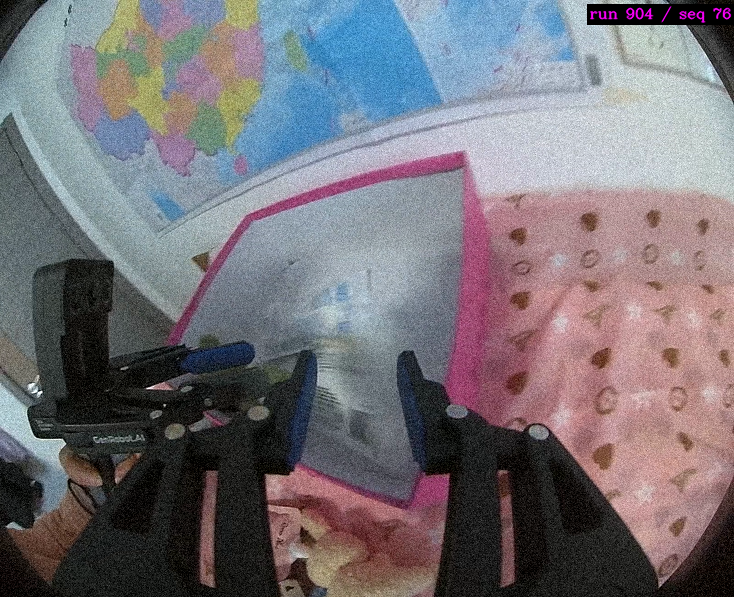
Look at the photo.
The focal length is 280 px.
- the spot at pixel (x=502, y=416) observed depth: 6.7 in
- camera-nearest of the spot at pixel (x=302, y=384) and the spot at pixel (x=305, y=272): The spot at pixel (x=302, y=384)
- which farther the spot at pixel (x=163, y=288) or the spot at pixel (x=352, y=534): The spot at pixel (x=163, y=288)
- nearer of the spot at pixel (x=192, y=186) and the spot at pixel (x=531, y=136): The spot at pixel (x=531, y=136)
